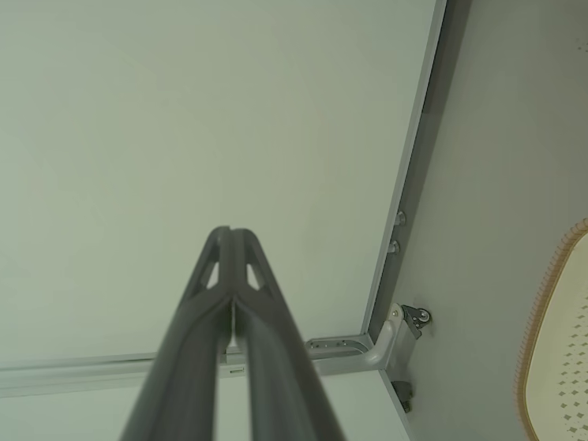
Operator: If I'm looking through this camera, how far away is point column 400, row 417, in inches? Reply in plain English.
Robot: The distance between the lens and point column 400, row 417 is 37.0 inches.
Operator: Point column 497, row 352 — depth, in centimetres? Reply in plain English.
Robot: The camera sees point column 497, row 352 at a depth of 76.5 centimetres.
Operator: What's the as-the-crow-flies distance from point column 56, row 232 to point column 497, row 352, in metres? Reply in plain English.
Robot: From point column 56, row 232 to point column 497, row 352 it is 0.895 metres.
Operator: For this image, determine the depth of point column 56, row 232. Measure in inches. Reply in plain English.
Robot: Seen from the camera, point column 56, row 232 lies at a depth of 30.3 inches.
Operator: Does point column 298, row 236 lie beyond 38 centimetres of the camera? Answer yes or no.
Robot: yes
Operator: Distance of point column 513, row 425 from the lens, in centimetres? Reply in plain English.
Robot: Point column 513, row 425 appears at a camera distance of 74.2 centimetres.
